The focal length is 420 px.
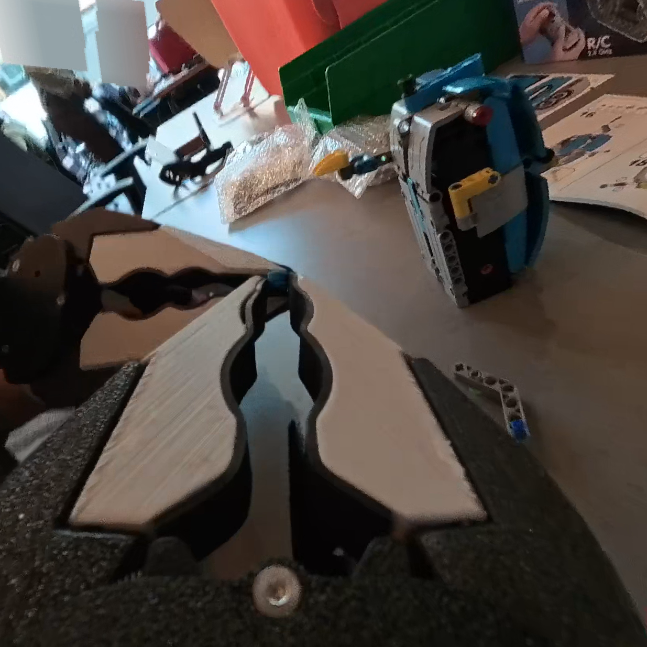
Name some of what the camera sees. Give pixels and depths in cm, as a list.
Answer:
- grey table (596, 364): 20.9 cm
- grey angled beam (493, 392): 21.0 cm
- green tray (395, 54): 47.8 cm

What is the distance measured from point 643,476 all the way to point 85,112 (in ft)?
6.895

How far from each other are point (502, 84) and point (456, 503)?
0.623 feet

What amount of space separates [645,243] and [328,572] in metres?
0.239

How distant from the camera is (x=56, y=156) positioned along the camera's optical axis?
3.515 m

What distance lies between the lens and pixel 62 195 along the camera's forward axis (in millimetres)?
1310

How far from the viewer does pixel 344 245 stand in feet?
1.249

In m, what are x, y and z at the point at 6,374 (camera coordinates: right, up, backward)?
(-0.158, -0.025, -0.194)

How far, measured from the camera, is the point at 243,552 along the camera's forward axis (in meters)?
0.204

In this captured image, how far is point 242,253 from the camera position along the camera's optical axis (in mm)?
167

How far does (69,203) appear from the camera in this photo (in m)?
1.309

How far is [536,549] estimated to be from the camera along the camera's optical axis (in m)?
0.063

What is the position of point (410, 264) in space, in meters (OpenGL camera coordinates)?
(0.061, 0.044, -0.321)

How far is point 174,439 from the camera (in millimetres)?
74

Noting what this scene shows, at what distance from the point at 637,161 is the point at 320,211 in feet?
0.855
